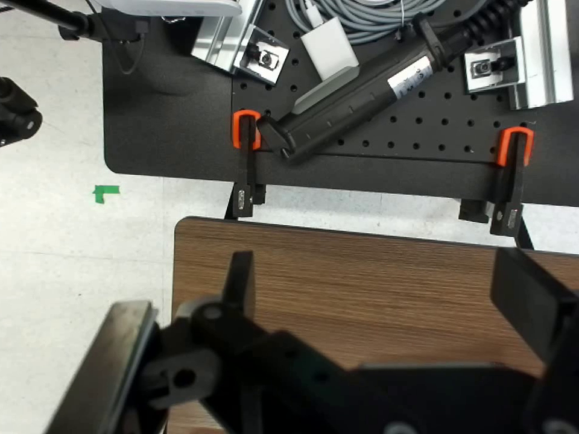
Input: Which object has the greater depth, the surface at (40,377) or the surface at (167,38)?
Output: the surface at (40,377)
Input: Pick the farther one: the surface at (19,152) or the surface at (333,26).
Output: the surface at (19,152)
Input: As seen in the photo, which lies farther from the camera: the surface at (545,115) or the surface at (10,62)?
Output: the surface at (10,62)
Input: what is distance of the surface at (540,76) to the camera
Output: 18.0in
